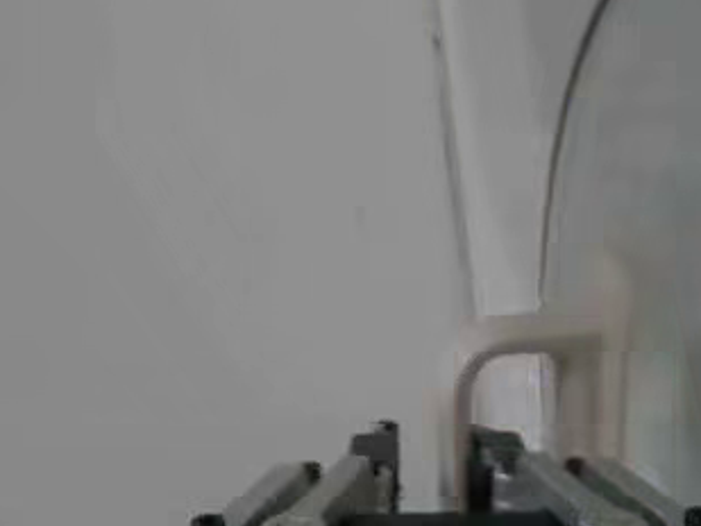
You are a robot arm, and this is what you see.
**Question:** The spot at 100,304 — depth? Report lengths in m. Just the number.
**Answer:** 0.510

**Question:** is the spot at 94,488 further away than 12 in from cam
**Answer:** yep

